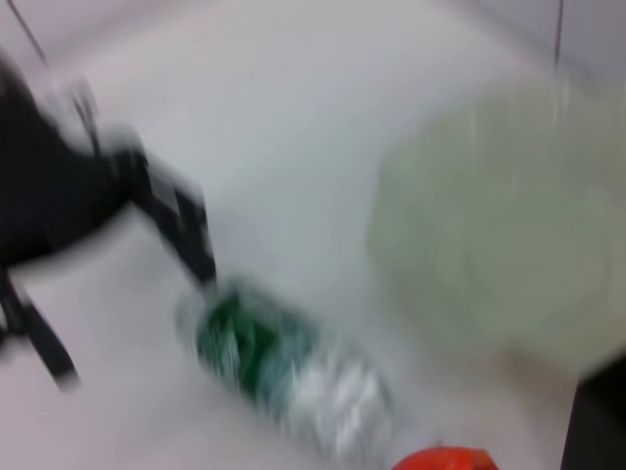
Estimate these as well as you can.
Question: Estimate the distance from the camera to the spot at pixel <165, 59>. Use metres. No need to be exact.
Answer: 0.67

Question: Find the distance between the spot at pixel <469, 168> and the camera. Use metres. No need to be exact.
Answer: 0.44

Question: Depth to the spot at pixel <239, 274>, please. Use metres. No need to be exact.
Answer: 0.45

